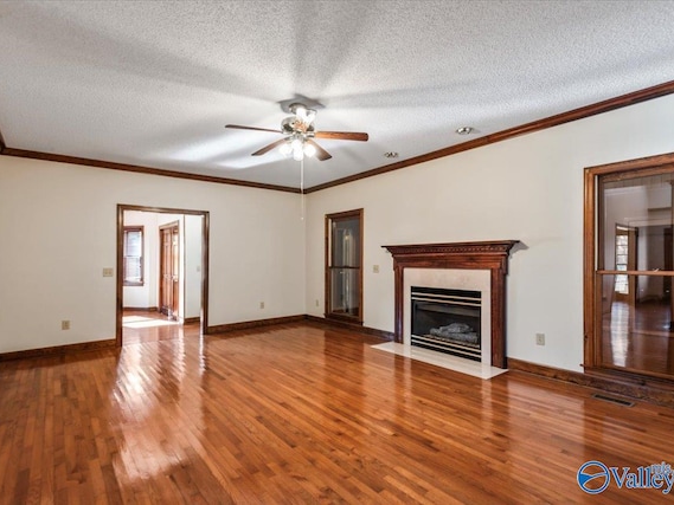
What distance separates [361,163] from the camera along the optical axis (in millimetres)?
5351

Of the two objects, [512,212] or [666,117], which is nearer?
[666,117]

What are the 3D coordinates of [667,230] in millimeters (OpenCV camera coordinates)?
(2809, -192, 3200)

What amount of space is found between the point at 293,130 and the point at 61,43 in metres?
1.73

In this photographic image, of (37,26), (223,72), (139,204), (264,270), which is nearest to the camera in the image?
(37,26)

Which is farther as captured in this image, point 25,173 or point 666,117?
point 25,173

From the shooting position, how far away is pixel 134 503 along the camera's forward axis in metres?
1.77

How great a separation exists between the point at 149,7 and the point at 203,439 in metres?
2.68

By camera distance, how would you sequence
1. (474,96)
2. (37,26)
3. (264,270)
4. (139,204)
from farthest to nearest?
(264,270) > (139,204) > (474,96) > (37,26)

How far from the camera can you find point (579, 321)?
353 centimetres

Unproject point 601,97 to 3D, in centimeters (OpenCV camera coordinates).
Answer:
(230, -135, 325)

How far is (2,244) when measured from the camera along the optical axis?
421cm

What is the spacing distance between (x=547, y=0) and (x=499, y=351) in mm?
3270

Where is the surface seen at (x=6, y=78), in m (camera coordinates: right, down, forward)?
(-2.53, -1.33, 2.64)

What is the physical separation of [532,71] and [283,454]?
10.6ft

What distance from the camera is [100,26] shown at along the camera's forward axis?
210 cm

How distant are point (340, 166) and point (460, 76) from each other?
2767mm

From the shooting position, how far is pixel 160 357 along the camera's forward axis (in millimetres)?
4406

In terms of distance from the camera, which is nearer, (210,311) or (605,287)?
(605,287)

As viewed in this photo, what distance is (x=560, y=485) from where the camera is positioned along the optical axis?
6.60ft

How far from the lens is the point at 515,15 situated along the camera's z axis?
216 cm

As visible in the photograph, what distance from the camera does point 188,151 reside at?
456cm

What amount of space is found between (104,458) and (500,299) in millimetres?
3846
